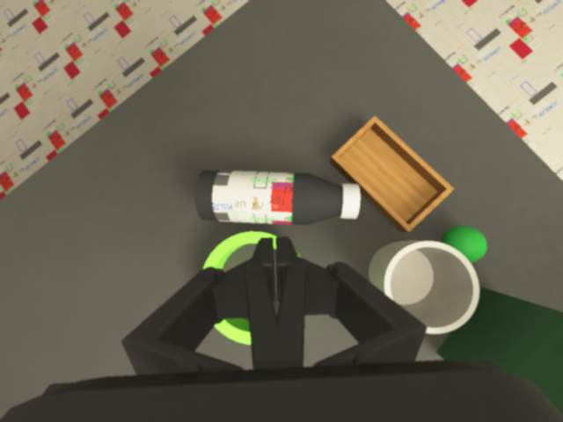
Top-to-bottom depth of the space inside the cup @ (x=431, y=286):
48 millimeters
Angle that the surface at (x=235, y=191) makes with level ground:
4 degrees
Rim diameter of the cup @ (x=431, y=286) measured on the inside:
56 millimeters
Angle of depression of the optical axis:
83 degrees
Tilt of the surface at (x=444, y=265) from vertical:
2 degrees
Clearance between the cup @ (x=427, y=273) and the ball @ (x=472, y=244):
7 millimeters
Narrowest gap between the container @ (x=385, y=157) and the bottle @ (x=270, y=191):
4 millimeters
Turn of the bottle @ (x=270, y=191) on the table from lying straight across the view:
3 degrees
